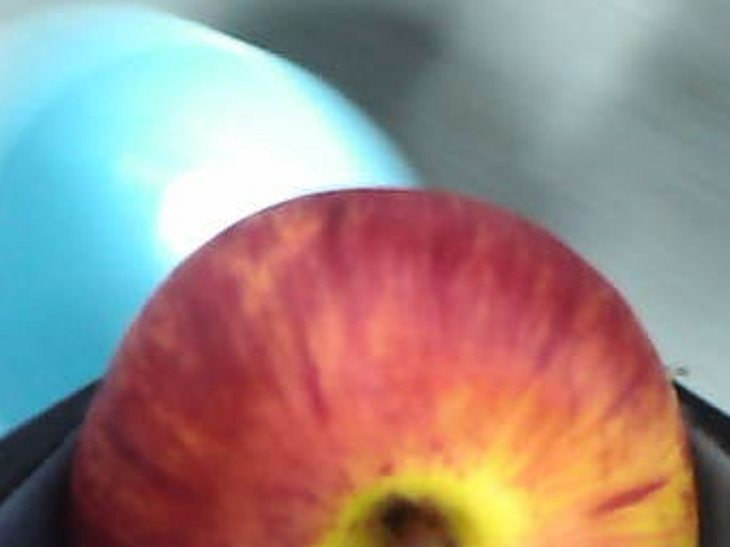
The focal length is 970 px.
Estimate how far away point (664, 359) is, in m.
0.234
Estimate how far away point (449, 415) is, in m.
0.091
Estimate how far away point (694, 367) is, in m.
0.232
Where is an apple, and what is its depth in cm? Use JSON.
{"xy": [385, 427], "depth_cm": 9.0}
